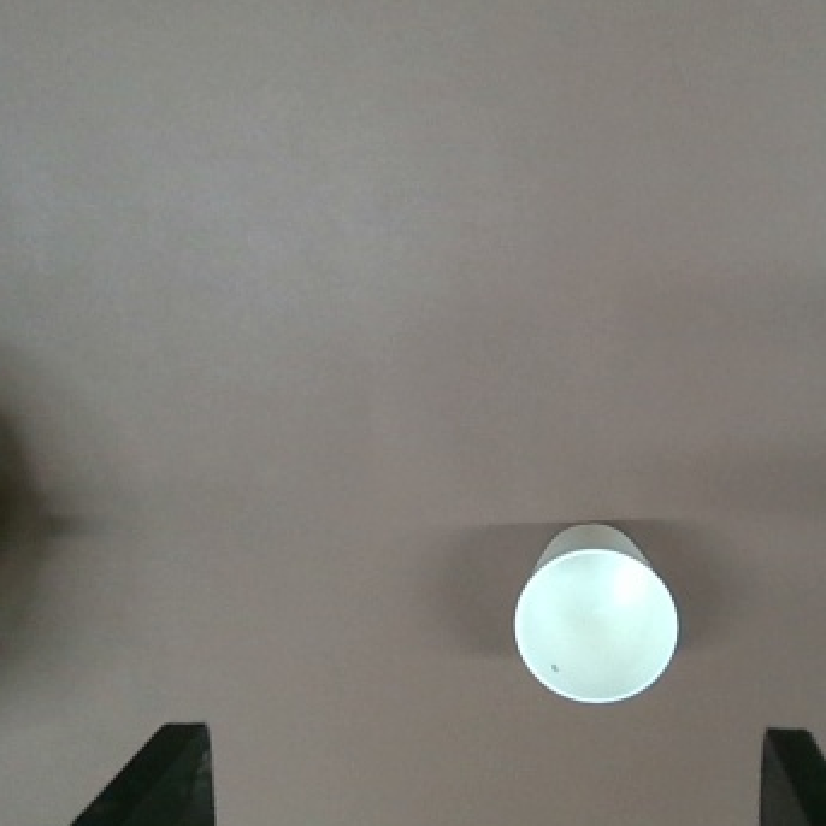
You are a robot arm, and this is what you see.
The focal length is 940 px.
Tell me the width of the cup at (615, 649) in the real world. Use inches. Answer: about 3.2 inches
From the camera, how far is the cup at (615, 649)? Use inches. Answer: about 17.7 inches
